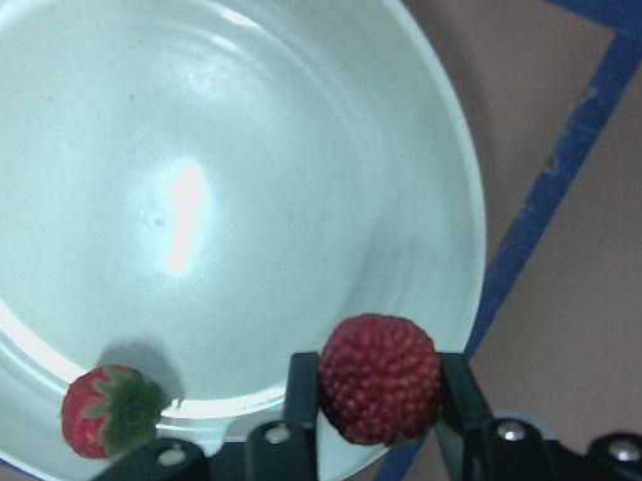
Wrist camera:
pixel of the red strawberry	(381,377)
